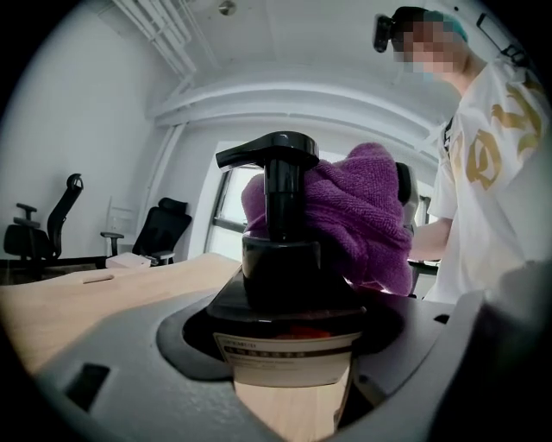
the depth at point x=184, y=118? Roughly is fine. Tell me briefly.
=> Its depth is about 106 cm.
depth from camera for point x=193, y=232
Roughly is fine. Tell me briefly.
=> About 123 cm.
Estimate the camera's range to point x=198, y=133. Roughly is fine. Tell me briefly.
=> Roughly 131 cm.
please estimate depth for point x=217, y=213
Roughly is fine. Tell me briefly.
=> It's about 149 cm away.
